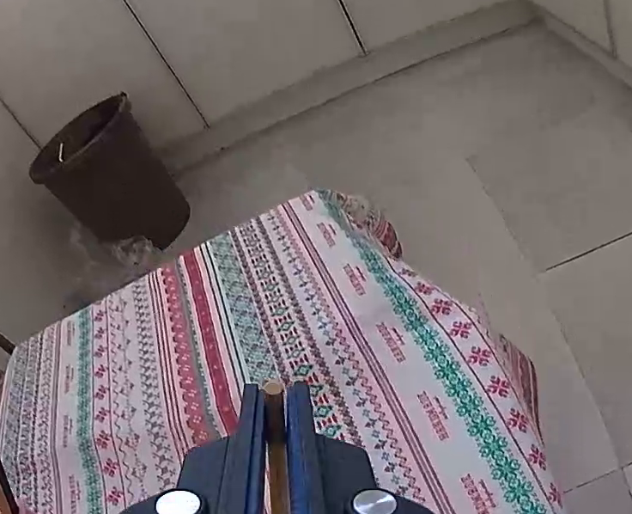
Question: what is distance of the spot at pixel [583, 316] to the camera
A) 98.7cm B) 61.2cm
Answer: B

Question: If I drew a straight line from the spot at pixel [414, 76] to the spot at pixel [583, 316], how long would it be?
A) 153.6cm B) 74.9cm
Answer: B

Question: Please report how much more distance separates the camera from the spot at pixel [502, 294] than from the spot at pixel [434, 326].
A) 30.0cm B) 16.2cm C) 55.8cm D) 8.7cm
Answer: A

Question: For the spot at pixel [405, 398] and the spot at pixel [414, 76], whose distance to the camera is larger?
A) the spot at pixel [414, 76] B) the spot at pixel [405, 398]
Answer: A

